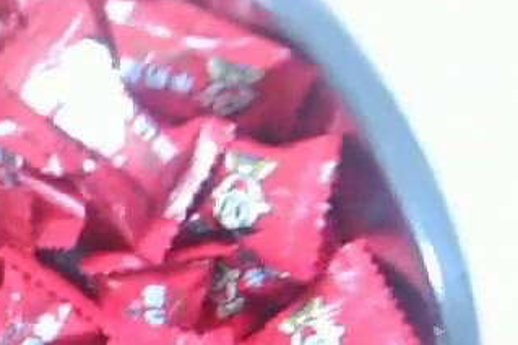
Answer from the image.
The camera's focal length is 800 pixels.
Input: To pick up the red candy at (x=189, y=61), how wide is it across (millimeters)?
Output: 21 mm.
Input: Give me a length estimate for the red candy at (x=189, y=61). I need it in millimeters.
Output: 38 mm.
